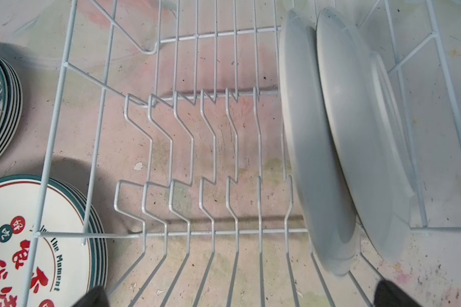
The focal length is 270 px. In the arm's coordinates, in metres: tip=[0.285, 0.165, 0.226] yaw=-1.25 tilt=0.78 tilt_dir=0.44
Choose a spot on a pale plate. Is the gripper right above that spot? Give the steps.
Pale plate: pixel (323, 194)
Where the gripper would land: (258, 254)
Offset right in the image: about 0.044 m
Offset up in the image: about 0.039 m
Image right, in the arm's axes = (cos(yaw), sin(yaw)) = (cos(-1.25), sin(-1.25)) = (0.315, -0.949)
Image up, in the arm's axes = (-sin(yaw), cos(yaw)) = (0.949, 0.315)
Move = offset right * image right + offset up * image up = 0.044 * (0.315, -0.949) + 0.039 * (0.949, 0.315) = (0.051, -0.029) m
Goal = tip + move = (0.285, 0.165) + (0.051, -0.029) = (0.336, 0.136) m
Length of the move = sqrt(0.051^2 + (-0.029)^2) = 0.059 m
Lined up (within 0.02 m)? 0.059 >= 0.02, so no
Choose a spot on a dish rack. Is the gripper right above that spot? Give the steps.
Dish rack: pixel (182, 227)
Where the gripper would land: (258, 254)
Offset right in the image: about -0.088 m
Offset up in the image: about 0.027 m
Image right, in the arm's axes = (cos(yaw), sin(yaw)) = (cos(-1.25), sin(-1.25)) = (0.315, -0.949)
Image up, in the arm's axes = (-sin(yaw), cos(yaw)) = (0.949, 0.315)
Move = offset right * image right + offset up * image up = -0.088 * (0.315, -0.949) + 0.027 * (0.949, 0.315) = (-0.002, 0.092) m
Goal = tip + move = (0.285, 0.165) + (-0.002, 0.092) = (0.283, 0.257) m
Length of the move = sqrt((-0.002)^2 + 0.092^2) = 0.092 m
Lined up (within 0.02 m)? 0.092 >= 0.02, so no
